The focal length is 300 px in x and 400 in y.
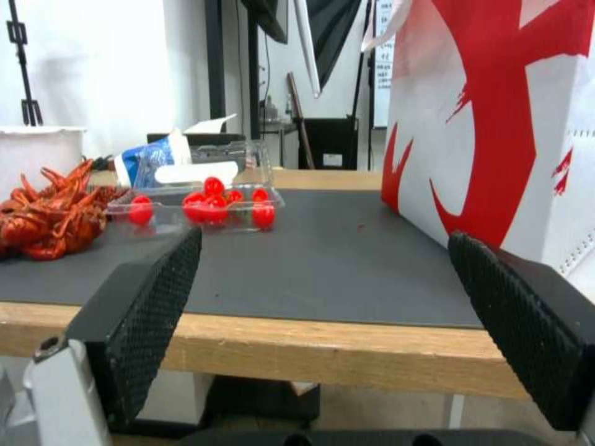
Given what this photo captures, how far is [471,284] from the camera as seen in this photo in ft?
0.35

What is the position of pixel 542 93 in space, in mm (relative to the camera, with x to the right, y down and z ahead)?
(163, -64, 197)

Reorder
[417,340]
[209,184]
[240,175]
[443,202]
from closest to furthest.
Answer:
[417,340]
[443,202]
[209,184]
[240,175]

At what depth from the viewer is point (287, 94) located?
2695 millimetres

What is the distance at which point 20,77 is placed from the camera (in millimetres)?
858

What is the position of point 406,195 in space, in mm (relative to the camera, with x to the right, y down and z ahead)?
(140, -26, 385)

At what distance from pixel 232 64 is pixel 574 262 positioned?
3.630ft

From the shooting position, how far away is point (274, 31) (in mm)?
1356

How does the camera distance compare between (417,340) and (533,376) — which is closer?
(533,376)

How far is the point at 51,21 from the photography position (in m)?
0.82

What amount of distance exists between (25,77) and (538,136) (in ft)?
3.51

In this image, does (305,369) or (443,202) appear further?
(443,202)

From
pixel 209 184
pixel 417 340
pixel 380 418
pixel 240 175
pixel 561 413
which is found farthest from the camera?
pixel 380 418

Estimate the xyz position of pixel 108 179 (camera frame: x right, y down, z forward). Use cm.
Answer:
(-45.4, -7.8, 72.1)

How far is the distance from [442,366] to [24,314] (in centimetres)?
30.6

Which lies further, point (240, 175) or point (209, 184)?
point (240, 175)

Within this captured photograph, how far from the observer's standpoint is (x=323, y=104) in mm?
2680

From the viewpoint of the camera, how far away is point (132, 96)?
0.82 m

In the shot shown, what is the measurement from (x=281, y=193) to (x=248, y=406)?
81.9 centimetres

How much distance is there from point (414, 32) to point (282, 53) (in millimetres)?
2517

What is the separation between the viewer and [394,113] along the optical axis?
1.314 ft

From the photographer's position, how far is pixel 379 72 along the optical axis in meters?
2.42

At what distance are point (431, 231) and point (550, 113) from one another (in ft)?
0.53
